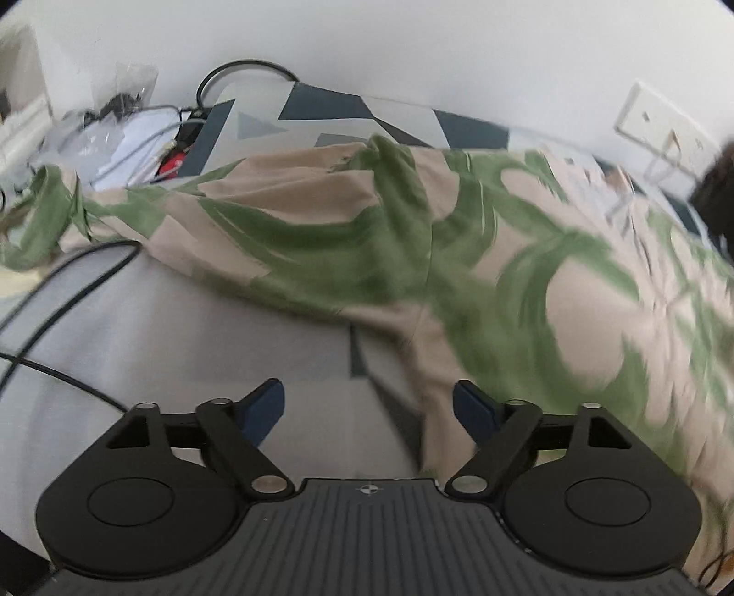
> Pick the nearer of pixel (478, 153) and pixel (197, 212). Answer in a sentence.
That's pixel (197, 212).
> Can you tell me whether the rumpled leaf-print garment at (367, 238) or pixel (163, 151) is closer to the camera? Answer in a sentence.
The rumpled leaf-print garment at (367, 238) is the nearer one.
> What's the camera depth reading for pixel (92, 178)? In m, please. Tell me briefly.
0.271 m from the camera.
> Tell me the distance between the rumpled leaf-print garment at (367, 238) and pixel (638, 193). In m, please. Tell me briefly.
Around 0.474 m.
